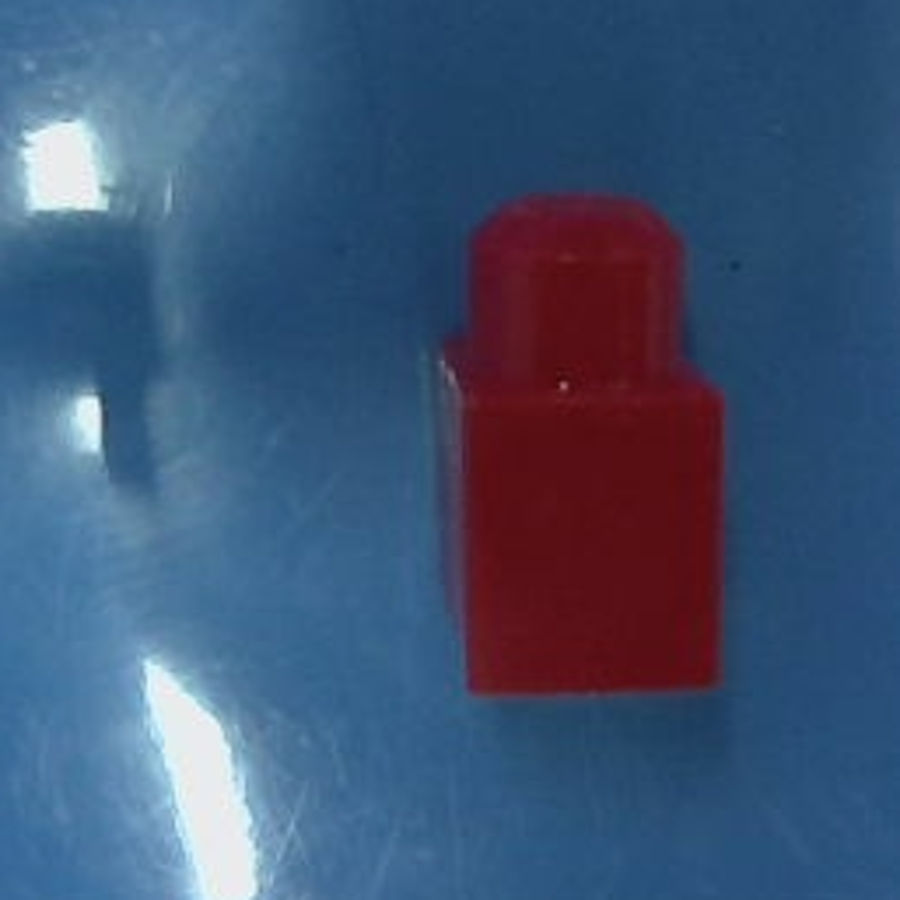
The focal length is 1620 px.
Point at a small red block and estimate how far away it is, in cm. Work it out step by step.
Location: (586, 464)
Opposite edges: (578, 197), (598, 690)
Apparent span = sqrt((598 - 578)**2 + (690 - 197)**2) = 493 px
Actual span ~ 6.1 cm
Distance from the camera = focal length * actual span / apparent span = 1620 * 6.1 / 493 = 20.0 cm
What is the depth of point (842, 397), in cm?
22.6
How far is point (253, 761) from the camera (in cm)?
23.3
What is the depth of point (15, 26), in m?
0.209
